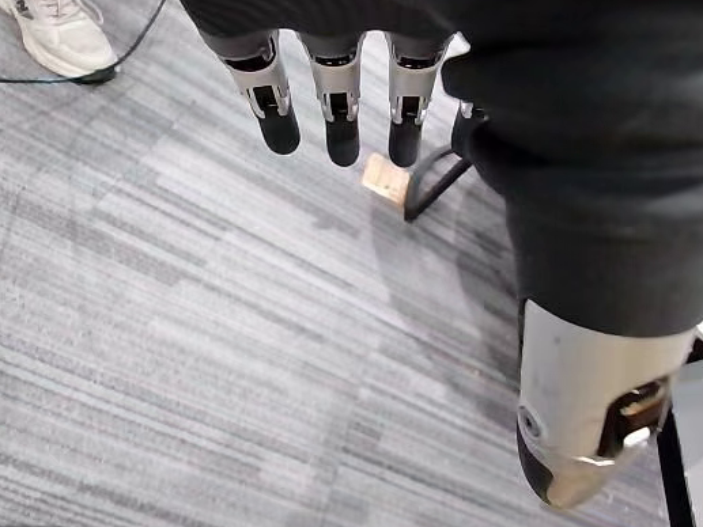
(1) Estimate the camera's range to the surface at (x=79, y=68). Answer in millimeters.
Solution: Approx. 720 mm.
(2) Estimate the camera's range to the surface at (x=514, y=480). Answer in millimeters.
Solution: Approx. 692 mm.
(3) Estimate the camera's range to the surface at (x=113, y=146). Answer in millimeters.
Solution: Approx. 711 mm.
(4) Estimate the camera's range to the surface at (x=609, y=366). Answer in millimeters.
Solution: Approx. 79 mm.
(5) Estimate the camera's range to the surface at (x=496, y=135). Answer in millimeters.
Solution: Approx. 68 mm.
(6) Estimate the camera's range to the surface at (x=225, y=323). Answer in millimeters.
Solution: Approx. 649 mm.
